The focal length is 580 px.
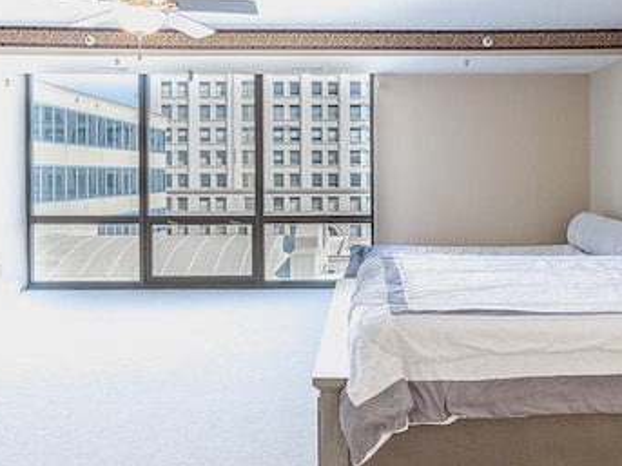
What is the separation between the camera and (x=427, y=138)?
18.8 ft

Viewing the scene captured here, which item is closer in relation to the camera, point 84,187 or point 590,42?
point 590,42

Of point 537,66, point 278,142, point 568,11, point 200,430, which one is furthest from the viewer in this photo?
point 278,142

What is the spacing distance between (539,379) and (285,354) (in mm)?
2265

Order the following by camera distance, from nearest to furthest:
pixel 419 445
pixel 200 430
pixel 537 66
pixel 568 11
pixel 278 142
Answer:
pixel 419 445 < pixel 200 430 < pixel 568 11 < pixel 537 66 < pixel 278 142

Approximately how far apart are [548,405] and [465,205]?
383 cm

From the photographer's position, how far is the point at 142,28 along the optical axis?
3.31 metres

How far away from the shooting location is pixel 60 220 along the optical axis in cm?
643

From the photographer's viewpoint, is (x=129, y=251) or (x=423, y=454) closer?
(x=423, y=454)

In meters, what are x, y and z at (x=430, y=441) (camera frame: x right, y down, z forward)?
(0.45, 0.75, 2.20)

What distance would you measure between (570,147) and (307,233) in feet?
9.28

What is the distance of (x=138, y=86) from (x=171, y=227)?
59.2 inches

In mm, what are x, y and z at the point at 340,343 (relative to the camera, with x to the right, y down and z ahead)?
(138, 473, 2633)

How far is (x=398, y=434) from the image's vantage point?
2207 mm

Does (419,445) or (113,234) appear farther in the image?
(113,234)

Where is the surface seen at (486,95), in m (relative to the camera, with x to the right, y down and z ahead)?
(1.78, -1.40, 5.64)

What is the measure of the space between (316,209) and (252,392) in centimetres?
287

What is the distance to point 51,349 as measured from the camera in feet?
14.7

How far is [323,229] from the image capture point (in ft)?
20.1

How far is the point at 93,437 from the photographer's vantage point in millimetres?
3101

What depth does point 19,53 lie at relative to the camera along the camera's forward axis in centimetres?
517

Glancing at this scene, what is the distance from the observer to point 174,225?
6.31 m

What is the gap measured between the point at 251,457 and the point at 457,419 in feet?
3.53
